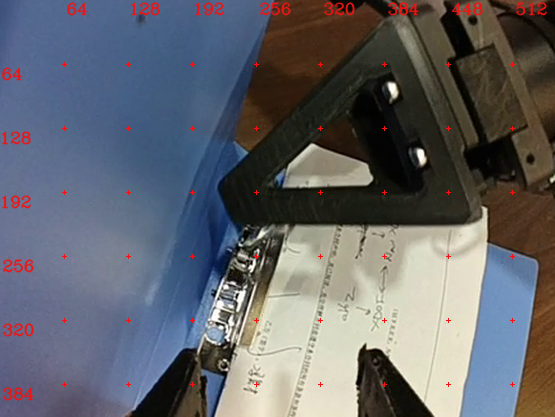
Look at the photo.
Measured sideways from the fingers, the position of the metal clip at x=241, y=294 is 2.3 cm left.
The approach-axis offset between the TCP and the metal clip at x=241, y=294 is 11.3 cm.
